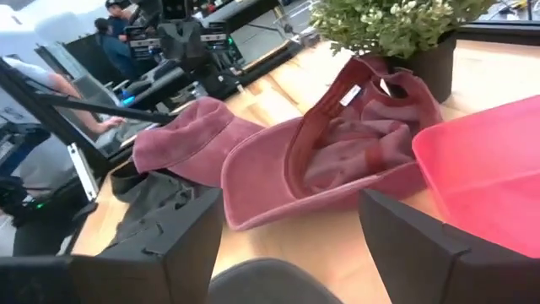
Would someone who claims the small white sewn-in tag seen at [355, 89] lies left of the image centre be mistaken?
Yes
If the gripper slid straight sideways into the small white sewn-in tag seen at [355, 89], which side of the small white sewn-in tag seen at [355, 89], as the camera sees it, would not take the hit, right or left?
Right
